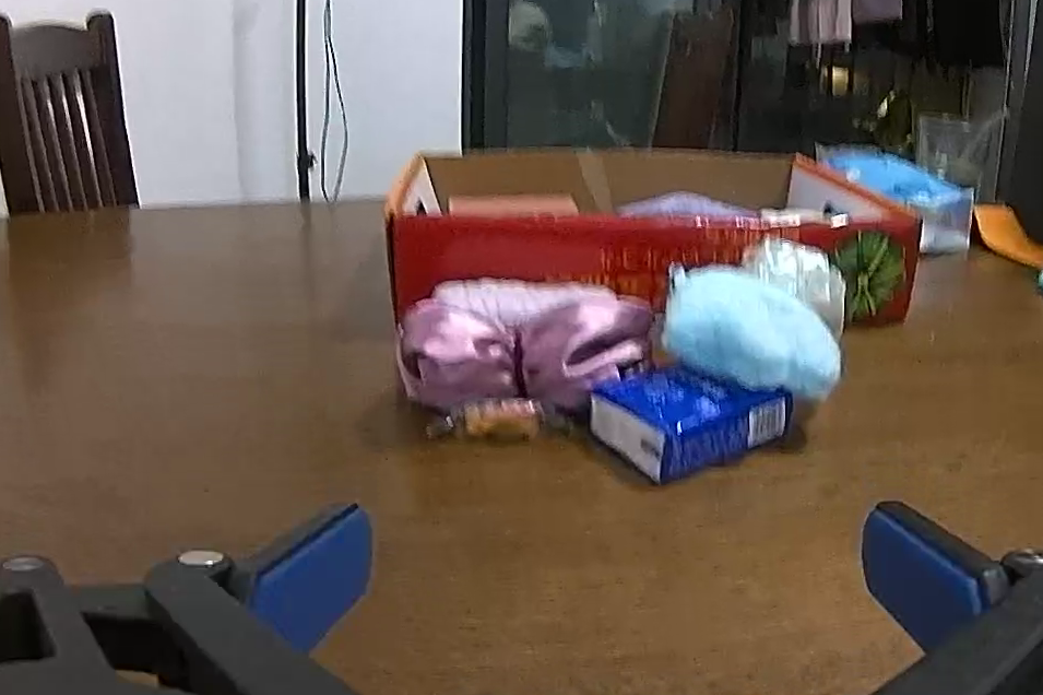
If this image were split down the middle into two tiles, which tile would hold the light blue fluffy ball at (748, 334), left or right?

Right.

Would the light blue fluffy ball at (748, 334) get closer to the centre if the camera's view shifted left?

No.

If this photo were rotated a quarter turn anticlockwise, which part would the blue pack at (689, 423) end up in, top or bottom?

Top.

To move the blue pack at (689, 423) closer to the middle of the picture, which way would it have to go, left or right?

Left.

